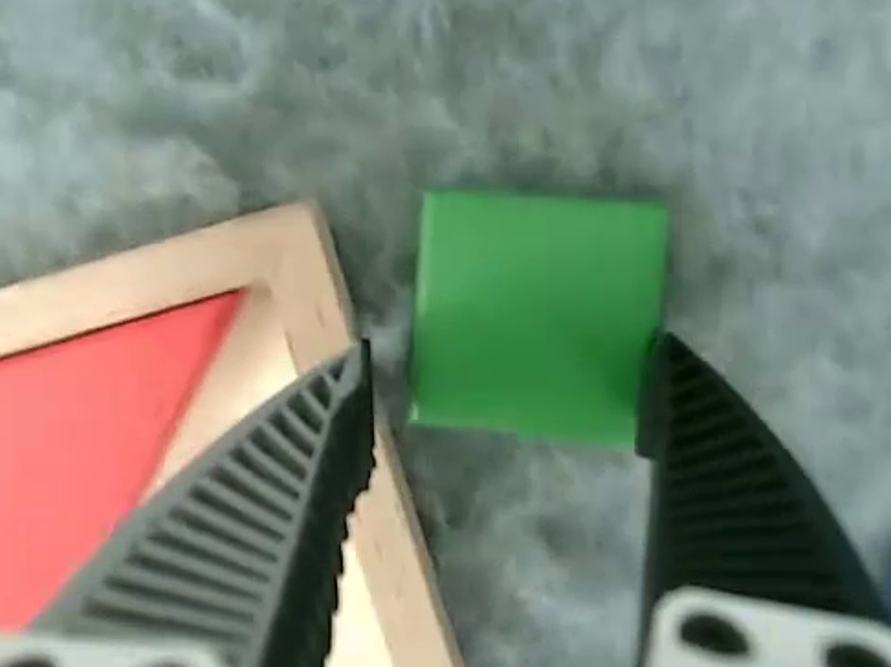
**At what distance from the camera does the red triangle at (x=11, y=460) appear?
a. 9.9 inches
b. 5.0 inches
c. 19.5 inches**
b

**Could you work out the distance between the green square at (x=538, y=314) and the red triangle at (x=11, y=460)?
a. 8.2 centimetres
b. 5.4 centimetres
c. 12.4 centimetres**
a

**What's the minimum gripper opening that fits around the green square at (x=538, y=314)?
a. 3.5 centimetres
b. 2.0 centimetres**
a

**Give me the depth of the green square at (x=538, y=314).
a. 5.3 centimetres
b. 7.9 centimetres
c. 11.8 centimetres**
c

